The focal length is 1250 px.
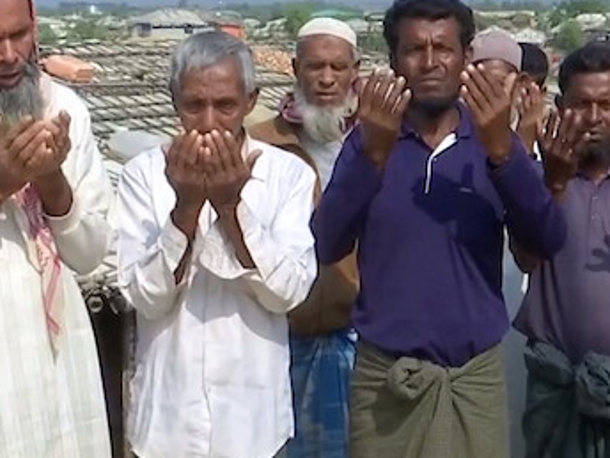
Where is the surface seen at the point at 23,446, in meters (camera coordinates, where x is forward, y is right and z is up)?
(2.97, -0.65, -0.51)

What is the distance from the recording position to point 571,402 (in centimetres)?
357

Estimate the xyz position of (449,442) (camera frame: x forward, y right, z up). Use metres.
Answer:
(3.26, 0.38, -0.56)

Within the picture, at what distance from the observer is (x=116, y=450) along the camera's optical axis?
435 cm

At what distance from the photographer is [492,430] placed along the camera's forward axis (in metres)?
3.32

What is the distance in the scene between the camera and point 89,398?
3.10 metres

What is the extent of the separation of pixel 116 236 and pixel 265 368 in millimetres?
514

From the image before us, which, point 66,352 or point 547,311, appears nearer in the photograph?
point 66,352

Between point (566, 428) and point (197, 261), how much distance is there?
1.28 metres

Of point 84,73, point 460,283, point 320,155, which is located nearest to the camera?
point 460,283

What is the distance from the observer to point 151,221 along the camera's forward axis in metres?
3.14

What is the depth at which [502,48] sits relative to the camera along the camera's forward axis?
3932mm

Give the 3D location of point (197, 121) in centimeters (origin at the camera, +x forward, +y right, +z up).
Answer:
(303, -26, 26)

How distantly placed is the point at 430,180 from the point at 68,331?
3.29 ft

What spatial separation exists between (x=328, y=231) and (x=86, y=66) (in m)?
3.34

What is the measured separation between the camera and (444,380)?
324cm

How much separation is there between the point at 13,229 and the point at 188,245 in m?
0.41

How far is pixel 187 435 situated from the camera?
9.98 ft

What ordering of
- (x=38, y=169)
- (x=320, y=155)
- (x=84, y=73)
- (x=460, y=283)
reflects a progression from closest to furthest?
(x=38, y=169)
(x=460, y=283)
(x=320, y=155)
(x=84, y=73)

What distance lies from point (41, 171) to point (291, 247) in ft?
2.17

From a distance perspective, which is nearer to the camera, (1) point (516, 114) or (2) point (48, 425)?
(2) point (48, 425)

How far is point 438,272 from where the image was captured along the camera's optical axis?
3.27 metres
